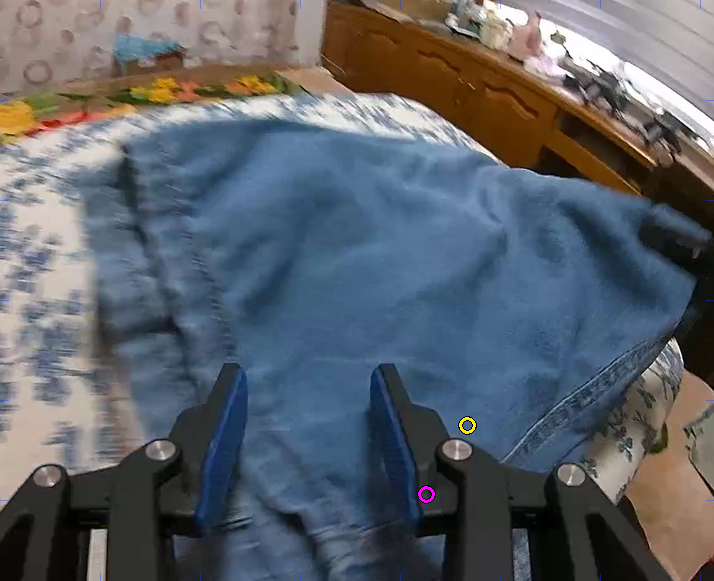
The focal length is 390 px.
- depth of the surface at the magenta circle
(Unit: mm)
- 71mm, roughly.
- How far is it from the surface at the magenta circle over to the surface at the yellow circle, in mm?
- It's about 79mm.
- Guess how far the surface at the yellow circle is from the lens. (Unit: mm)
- Around 144mm.
